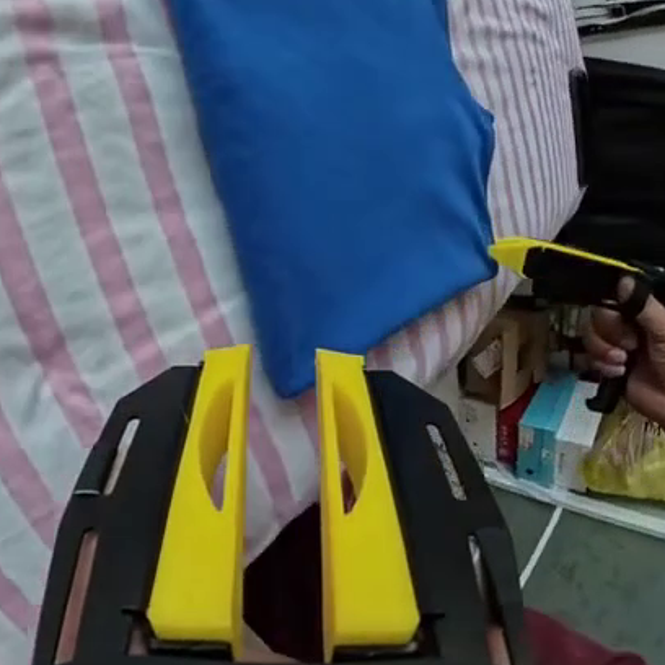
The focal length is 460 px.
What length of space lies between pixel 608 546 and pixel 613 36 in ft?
6.329

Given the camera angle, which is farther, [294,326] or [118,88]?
[294,326]

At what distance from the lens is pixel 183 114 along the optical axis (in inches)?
8.14

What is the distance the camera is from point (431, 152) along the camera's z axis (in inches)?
13.01

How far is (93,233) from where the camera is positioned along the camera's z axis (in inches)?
7.12

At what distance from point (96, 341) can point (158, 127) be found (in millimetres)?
106

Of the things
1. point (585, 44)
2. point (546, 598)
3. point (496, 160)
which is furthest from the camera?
point (546, 598)

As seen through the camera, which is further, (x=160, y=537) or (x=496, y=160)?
(x=496, y=160)

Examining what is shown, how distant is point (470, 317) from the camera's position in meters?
0.432

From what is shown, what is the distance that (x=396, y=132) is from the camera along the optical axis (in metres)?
0.300

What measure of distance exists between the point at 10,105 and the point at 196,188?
0.098 meters

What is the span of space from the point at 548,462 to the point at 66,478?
2.102m

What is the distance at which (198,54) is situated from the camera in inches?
7.70

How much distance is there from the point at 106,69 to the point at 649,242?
1.603 m

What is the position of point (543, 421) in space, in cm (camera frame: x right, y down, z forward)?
(93.6, 37.5, 189.4)

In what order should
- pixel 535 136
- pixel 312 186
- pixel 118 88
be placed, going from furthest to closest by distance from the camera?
pixel 535 136 → pixel 312 186 → pixel 118 88

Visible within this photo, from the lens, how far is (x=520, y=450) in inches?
78.30

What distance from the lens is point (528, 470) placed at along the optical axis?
78.98 inches

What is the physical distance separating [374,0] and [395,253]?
17.8 centimetres

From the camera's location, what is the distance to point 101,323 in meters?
0.188

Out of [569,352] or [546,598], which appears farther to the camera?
[569,352]

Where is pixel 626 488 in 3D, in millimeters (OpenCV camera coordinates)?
(1268, 630, 1671)

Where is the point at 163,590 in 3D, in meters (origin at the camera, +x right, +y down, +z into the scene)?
(-0.026, 0.041, 0.061)
